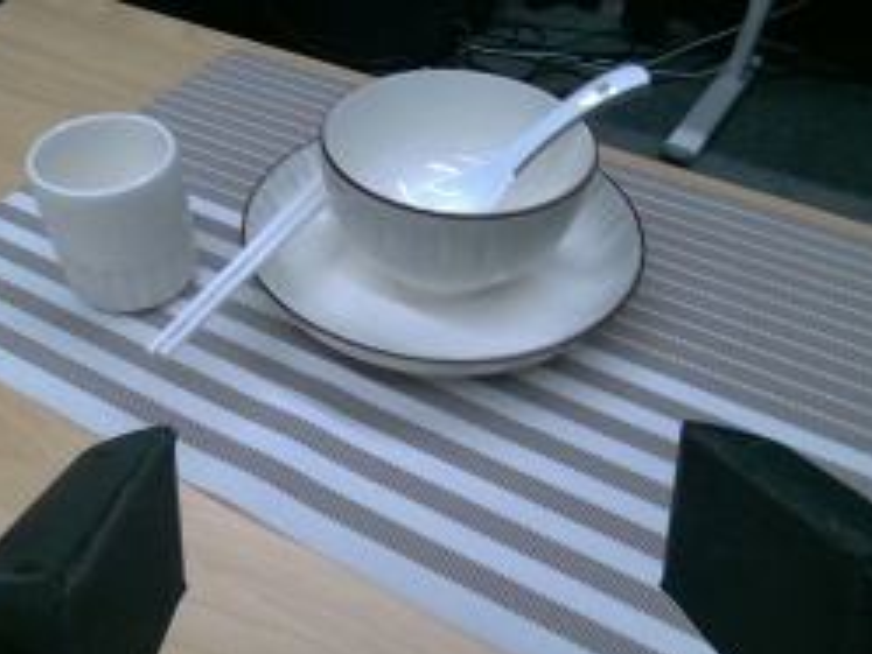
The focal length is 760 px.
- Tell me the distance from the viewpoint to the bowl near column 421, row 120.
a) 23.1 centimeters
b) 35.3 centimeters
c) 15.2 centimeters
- b
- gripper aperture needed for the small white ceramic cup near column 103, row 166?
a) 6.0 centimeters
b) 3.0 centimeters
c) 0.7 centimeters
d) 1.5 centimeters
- a
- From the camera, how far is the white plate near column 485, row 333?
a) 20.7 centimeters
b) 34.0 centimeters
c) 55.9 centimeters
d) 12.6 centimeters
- b
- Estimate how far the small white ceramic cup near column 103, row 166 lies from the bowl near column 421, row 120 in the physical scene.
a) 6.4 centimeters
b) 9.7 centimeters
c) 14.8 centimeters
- c
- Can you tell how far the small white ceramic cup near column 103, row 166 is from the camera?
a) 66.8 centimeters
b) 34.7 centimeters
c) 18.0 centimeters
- b
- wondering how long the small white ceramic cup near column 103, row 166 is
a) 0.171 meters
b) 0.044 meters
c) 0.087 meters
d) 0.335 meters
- c
